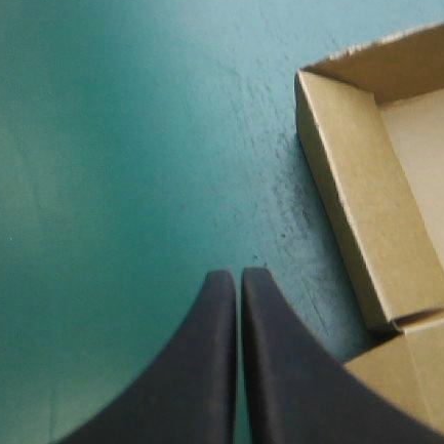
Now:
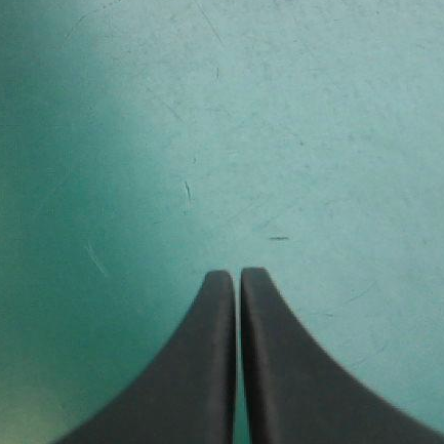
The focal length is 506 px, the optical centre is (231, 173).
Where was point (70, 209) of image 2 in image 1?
out of view
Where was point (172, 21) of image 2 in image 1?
hidden
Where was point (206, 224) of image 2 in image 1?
out of view
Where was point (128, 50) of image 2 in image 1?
hidden
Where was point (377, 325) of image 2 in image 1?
out of view
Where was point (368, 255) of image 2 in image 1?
out of view
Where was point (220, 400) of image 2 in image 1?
on the gripper
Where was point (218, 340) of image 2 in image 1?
on the gripper
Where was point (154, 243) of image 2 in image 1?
out of view
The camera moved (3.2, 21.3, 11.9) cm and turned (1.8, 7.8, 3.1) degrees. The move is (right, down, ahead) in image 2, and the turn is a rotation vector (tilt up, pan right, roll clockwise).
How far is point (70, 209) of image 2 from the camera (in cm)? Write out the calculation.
In image 1: out of view, so can't triangulate
Depth ≈ 24.7 cm
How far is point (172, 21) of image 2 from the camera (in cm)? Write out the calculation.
In image 1: hidden, so can't triangulate
Depth ≈ 28.4 cm
